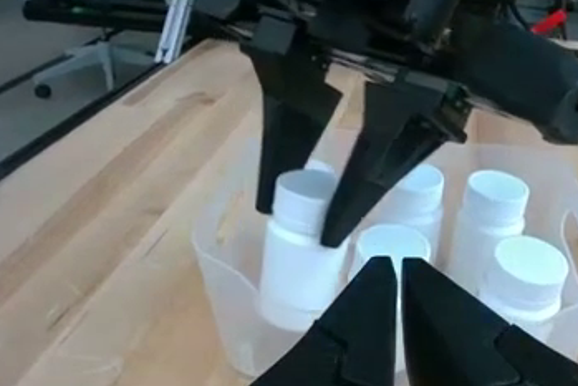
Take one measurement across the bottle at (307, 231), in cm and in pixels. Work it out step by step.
Actual span ≈ 7.8 cm
Edge pixels: (293, 330), (316, 169)
Span in pixels = √((316 − 293)² + (330 − 169)²) = 163 px
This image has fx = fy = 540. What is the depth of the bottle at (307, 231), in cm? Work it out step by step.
Distance = focal length × actual span / span in pixels = 540 × 7.8 / 163 = 25.8 cm
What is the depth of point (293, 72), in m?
0.247
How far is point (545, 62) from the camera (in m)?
0.187
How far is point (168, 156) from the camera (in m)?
0.467
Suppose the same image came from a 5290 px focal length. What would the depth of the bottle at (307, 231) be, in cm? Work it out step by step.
Distance = focal length × actual span / span in pixels = 5290 × 7.8 / 163 = 253.1 cm
